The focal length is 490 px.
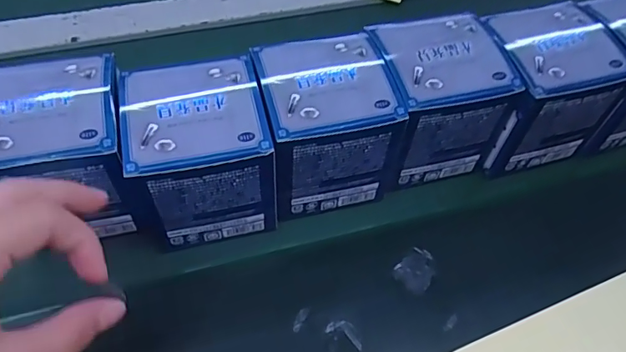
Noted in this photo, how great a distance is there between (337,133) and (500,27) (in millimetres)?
145

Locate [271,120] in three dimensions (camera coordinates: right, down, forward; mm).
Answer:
(-24, -32, 280)

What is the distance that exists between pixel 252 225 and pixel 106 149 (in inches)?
4.24

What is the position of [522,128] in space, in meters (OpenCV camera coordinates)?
(0.141, -0.032, 0.329)

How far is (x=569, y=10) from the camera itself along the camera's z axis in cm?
35.0

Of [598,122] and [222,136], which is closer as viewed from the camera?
[222,136]

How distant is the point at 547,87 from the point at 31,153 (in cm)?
30.3

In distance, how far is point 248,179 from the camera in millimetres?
284

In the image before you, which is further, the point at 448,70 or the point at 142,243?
the point at 142,243

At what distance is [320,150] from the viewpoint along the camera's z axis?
290 millimetres

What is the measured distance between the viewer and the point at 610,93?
0.33 m

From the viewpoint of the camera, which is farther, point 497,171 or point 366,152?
point 497,171

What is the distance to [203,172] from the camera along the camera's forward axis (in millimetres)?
268

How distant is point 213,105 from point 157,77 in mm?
42

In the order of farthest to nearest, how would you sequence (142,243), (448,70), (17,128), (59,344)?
(142,243)
(448,70)
(17,128)
(59,344)

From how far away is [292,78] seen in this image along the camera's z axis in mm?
296

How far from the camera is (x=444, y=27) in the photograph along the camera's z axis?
1.086ft

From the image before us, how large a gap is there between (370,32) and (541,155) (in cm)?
16.2

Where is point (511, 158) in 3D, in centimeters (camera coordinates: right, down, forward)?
(14.6, -1.3, 35.9)

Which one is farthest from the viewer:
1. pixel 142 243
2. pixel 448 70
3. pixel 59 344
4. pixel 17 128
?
pixel 142 243

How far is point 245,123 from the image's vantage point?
27.7 cm

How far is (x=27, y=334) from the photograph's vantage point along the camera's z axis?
164 mm

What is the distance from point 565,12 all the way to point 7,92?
36.7cm
